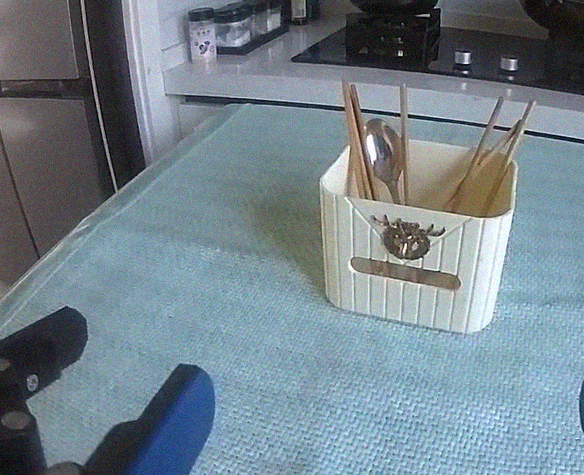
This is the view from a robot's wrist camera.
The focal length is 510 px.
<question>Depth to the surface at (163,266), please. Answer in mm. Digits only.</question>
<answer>565</answer>
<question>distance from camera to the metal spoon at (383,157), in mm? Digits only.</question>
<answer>492</answer>
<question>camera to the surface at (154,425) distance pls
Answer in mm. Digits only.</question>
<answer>97</answer>
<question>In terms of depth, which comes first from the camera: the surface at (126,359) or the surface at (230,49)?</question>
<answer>surface at (126,359)</answer>
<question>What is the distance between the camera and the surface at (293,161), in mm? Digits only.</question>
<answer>748</answer>
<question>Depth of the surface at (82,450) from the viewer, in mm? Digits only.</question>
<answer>371</answer>
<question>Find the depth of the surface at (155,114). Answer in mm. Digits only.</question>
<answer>1017</answer>
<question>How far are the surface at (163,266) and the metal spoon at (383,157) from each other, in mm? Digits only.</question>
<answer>269</answer>
